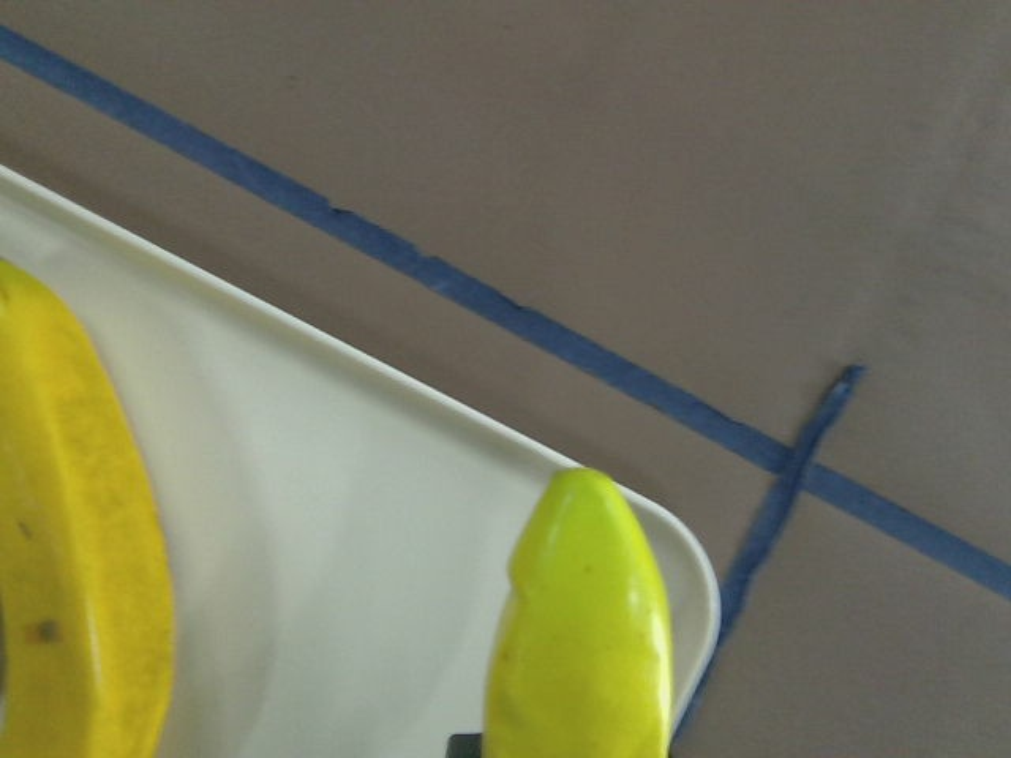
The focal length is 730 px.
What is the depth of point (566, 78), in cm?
23.6
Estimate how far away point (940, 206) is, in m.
0.24
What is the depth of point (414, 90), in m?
0.24
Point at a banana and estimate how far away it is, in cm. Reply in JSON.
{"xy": [580, 675], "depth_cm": 11.9}
